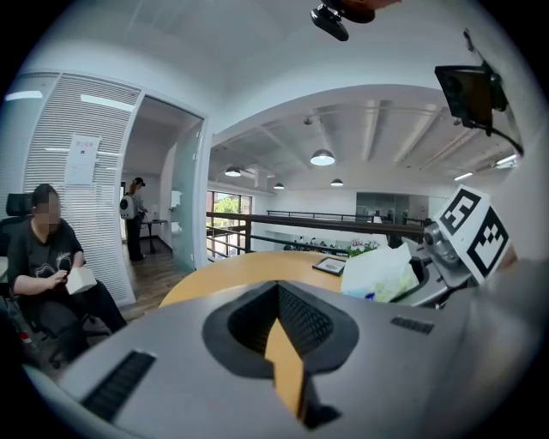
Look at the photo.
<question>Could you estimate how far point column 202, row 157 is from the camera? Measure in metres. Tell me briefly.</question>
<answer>Roughly 1.33 m from the viewpoint.</answer>
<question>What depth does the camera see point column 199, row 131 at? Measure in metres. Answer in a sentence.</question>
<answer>I'd estimate 1.29 m.</answer>
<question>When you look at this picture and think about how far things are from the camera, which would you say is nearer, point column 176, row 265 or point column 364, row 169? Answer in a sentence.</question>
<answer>That would be point column 176, row 265.</answer>
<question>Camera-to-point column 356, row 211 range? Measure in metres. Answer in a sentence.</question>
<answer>Point column 356, row 211 sits about 4.88 m away.</answer>
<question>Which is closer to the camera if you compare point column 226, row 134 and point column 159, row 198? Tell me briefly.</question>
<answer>Point column 226, row 134, it seems.</answer>
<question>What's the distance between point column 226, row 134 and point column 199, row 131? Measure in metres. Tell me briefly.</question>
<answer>About 0.34 m.</answer>
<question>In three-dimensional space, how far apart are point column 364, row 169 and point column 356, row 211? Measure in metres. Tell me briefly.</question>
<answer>~1.77 m</answer>
